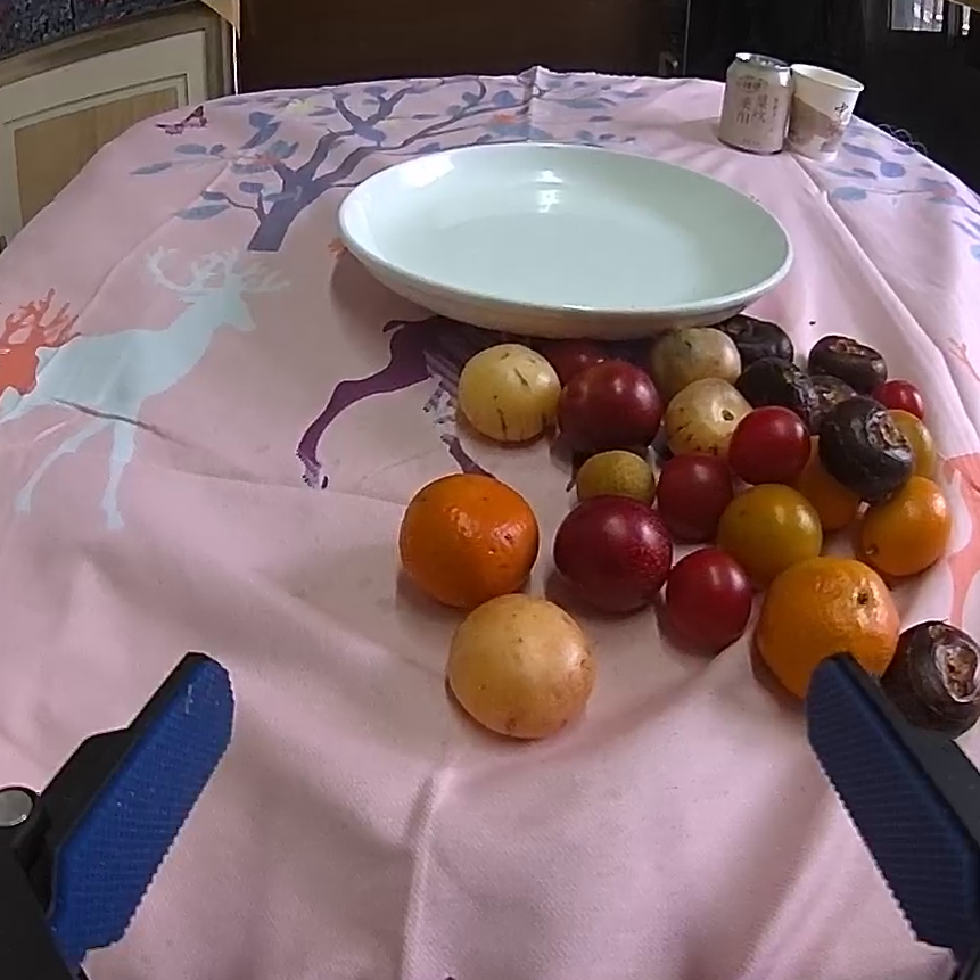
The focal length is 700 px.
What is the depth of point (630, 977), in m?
0.135
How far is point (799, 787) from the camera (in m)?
0.178
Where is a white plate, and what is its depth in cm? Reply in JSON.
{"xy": [511, 238], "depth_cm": 41.0}
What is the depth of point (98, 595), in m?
0.219
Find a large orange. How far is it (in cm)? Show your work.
Position in the image: (467, 530)
Opposite edges: (407, 510), (530, 571)
Span in the image = √((530 - 407)² + (571 - 510)²) = 137 px
True span ≈ 4.3 cm
Depth = focal length · true span / span in the image = 700 · 4.3 / 137 = 22.0 cm
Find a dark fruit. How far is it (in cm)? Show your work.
Position in the image: (612, 545)
Opposite edges: (577, 507), (654, 597)
Span in the image = √((654 - 577)² + (597 - 507)²) = 118 px
True span ≈ 3.8 cm
Depth = focal length · true span / span in the image = 700 · 3.8 / 118 = 22.5 cm
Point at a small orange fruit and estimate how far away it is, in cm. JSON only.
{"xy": [903, 535], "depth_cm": 23.1}
